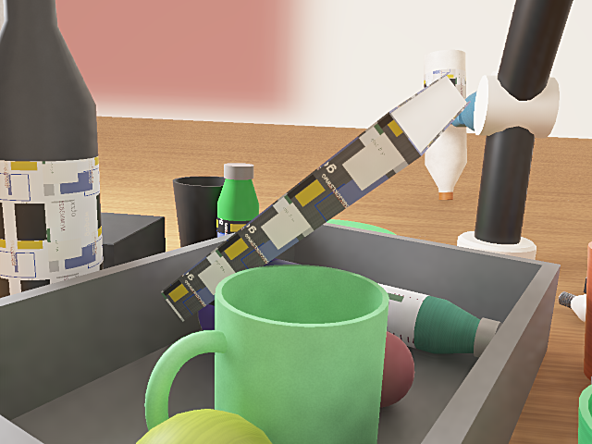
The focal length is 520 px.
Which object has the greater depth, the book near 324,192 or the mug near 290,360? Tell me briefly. The book, by depth.
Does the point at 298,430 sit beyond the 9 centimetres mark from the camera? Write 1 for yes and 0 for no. 1
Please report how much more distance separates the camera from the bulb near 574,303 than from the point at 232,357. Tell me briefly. Around 25.8 centimetres deeper.
